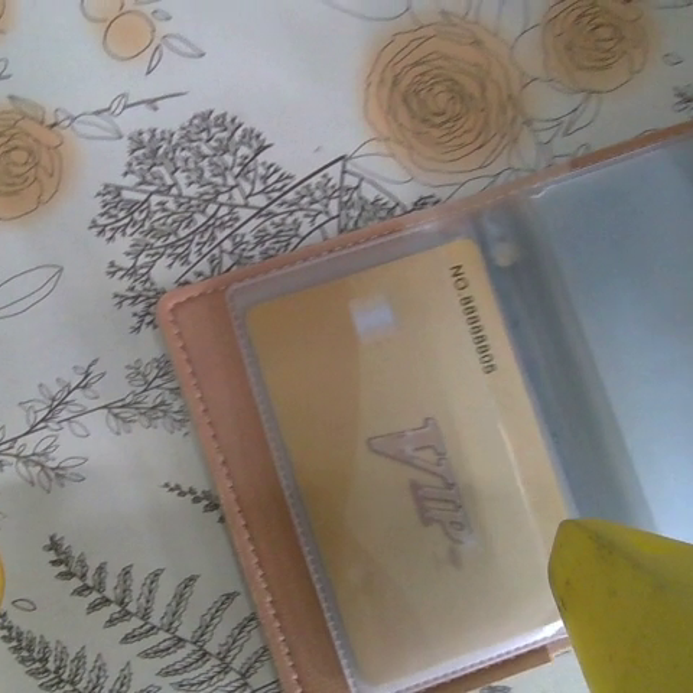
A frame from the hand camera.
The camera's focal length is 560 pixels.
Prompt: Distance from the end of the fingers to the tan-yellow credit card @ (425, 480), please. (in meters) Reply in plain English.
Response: 0.047 metres away.

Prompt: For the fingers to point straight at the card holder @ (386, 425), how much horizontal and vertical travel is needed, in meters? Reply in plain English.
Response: Go 0.025 metres to the right and 0.001 metres up.

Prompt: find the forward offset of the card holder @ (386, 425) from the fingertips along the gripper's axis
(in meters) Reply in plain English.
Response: Something like 0.036 metres.

